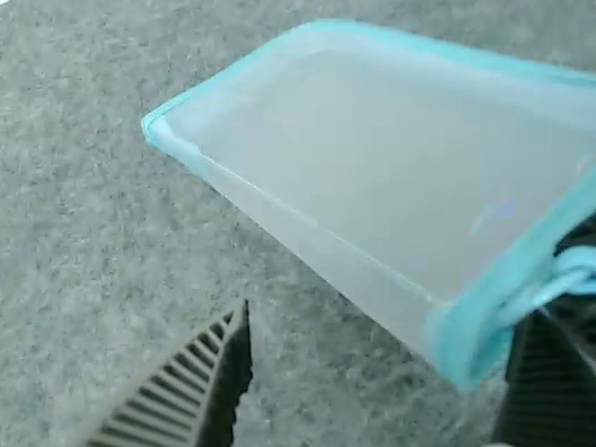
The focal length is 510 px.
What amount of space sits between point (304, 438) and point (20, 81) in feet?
0.94

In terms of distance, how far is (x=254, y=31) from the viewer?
0.33 meters

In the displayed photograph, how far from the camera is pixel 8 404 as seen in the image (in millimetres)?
242

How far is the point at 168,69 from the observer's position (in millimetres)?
321

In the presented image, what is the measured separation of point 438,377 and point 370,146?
109 millimetres

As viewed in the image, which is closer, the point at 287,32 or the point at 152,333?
the point at 152,333

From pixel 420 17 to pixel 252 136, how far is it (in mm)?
125

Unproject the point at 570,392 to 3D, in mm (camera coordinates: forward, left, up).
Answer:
(86, -46, -29)

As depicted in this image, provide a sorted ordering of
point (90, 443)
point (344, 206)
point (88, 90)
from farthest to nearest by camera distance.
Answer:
point (88, 90) → point (344, 206) → point (90, 443)

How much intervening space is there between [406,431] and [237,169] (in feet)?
0.49

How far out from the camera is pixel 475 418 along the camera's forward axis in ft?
0.67

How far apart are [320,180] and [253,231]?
4.2 centimetres

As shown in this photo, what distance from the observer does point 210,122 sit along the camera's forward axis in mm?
292

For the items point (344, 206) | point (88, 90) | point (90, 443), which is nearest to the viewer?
point (90, 443)

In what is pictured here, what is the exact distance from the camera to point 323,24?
1.043 feet

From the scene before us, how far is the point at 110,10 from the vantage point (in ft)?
1.17

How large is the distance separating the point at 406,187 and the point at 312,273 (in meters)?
0.06

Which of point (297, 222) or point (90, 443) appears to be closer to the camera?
point (90, 443)

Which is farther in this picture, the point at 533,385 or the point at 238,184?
the point at 238,184

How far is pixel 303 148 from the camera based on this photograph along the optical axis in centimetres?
26.0

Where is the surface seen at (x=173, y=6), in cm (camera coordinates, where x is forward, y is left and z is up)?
(35.1, 8.4, 14.7)

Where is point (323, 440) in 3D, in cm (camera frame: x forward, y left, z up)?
(20.9, -1.1, -9.0)

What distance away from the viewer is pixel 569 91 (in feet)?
0.80
